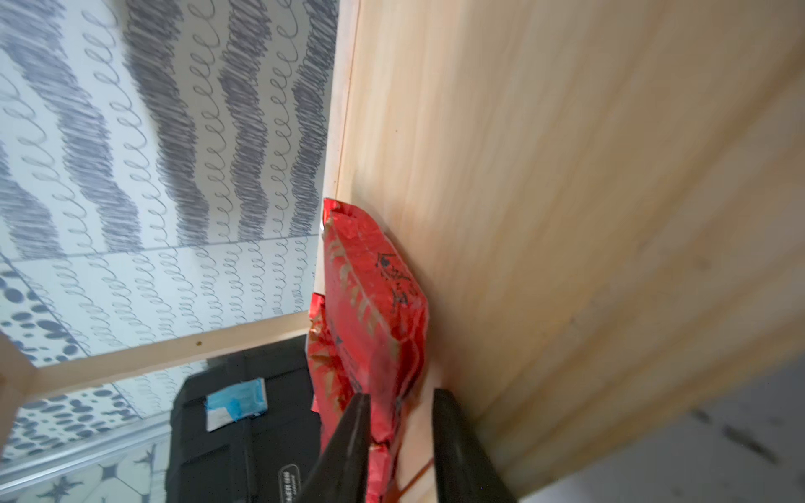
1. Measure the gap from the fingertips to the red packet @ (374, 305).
about 1.4 in
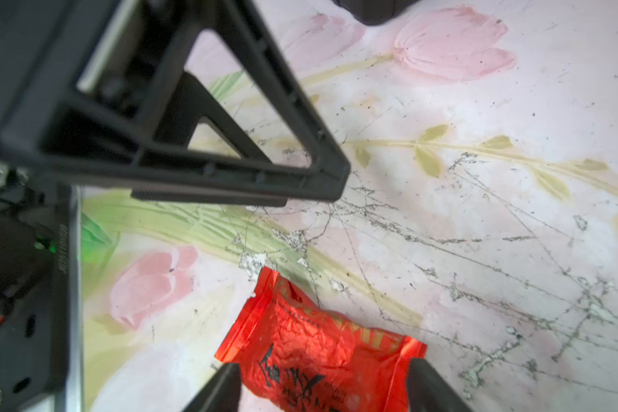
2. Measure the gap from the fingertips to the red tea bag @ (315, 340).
about 1.0 in
